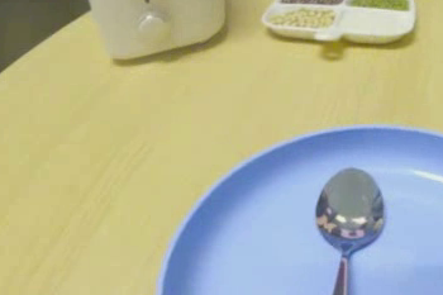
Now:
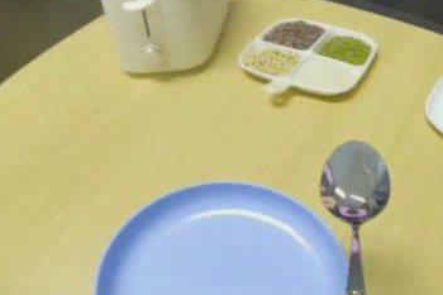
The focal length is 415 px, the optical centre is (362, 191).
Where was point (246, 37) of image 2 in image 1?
[256, 10]
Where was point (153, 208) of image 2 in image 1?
[227, 184]
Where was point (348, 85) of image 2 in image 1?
[406, 27]
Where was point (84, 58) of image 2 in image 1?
[59, 64]
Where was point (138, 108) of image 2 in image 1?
[147, 91]
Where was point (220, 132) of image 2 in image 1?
[272, 93]
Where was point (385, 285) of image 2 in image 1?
out of view
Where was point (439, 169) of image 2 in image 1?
out of view
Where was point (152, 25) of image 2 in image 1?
out of view
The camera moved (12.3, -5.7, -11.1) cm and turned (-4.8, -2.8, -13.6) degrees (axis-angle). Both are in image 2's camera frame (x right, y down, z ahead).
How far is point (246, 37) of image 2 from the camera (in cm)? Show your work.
Match in image 1: (256, 10)
Lens distortion: too large to triangulate
Estimated depth ≈ 53.5 cm
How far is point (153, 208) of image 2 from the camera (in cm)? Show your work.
Match in image 1: (227, 184)
Lens distortion: too large to triangulate
Estimated depth ≈ 32.7 cm
